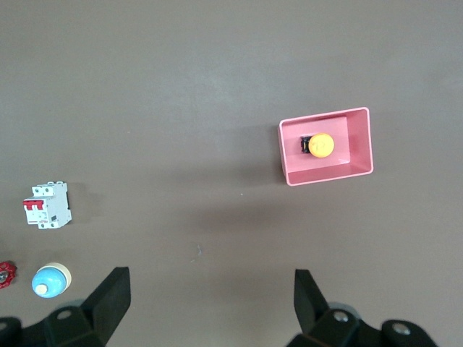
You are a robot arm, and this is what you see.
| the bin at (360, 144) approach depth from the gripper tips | 0.325 m. |
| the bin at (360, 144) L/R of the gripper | Right. |
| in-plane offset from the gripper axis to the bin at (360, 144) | Right 0.233 m; up 0.074 m. |
